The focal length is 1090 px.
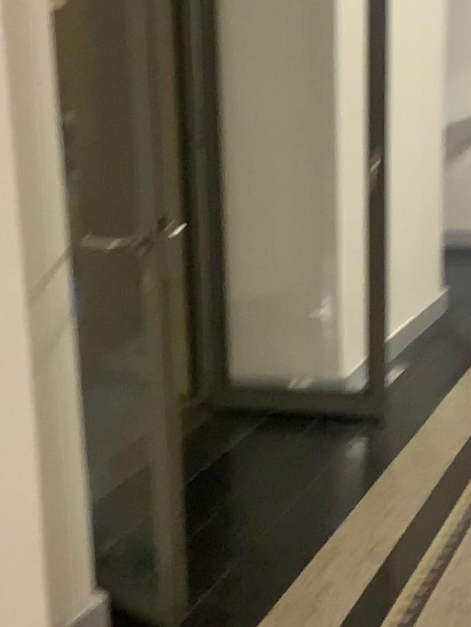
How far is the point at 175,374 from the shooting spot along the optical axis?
2.75 meters

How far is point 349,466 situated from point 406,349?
110 centimetres

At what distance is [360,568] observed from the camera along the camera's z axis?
3204 mm

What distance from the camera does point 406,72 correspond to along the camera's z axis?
4488mm

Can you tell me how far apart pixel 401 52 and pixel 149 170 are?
2.18 m

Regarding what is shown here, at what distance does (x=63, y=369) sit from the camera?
2495 mm

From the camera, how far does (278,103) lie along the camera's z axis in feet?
14.0

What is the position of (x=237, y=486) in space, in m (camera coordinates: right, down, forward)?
(0.01, 0.60, 3.78)

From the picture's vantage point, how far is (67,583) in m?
2.62

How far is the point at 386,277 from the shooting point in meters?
4.51

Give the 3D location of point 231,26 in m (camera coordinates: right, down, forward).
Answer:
(-0.01, -1.13, 4.23)

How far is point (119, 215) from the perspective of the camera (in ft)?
8.63

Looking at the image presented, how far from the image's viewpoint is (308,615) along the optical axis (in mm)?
2973

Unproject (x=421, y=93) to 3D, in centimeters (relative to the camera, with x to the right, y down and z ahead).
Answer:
(81, -96, 468)
